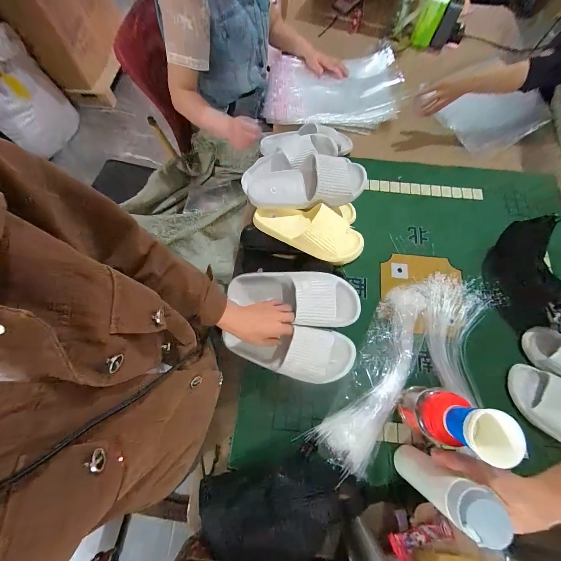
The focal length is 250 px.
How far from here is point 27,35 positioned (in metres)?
1.532

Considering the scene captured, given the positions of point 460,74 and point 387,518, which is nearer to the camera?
point 387,518

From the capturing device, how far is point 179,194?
102.0cm

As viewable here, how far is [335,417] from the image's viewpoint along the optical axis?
554mm

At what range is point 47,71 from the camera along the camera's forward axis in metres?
1.740

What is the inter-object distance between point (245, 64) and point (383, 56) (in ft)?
1.795

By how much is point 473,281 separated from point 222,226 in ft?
2.504

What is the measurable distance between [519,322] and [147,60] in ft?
4.196

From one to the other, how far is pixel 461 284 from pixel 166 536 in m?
1.110

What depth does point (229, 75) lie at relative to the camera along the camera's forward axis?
91.5 centimetres

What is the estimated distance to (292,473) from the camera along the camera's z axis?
52.8 centimetres

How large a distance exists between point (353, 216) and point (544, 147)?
2.316 ft

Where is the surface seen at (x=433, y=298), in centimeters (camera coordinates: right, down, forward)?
(39.5, 4.5, 64.8)

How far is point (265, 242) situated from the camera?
2.209 feet

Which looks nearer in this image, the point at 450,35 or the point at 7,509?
the point at 7,509

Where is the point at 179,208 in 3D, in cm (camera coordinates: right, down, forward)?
(-41.4, -29.5, 102.5)

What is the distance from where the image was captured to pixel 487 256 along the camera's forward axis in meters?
0.710

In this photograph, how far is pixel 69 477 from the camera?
18.8 cm

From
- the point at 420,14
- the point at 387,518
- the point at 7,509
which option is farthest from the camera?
the point at 420,14

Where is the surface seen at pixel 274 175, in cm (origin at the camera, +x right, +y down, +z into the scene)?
(-1.5, -25.1, 59.5)

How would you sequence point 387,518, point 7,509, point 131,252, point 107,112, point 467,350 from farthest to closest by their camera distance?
1. point 107,112
2. point 467,350
3. point 387,518
4. point 131,252
5. point 7,509

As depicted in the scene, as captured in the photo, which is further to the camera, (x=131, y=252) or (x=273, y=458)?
(x=273, y=458)

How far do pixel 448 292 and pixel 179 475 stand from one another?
70.4 centimetres
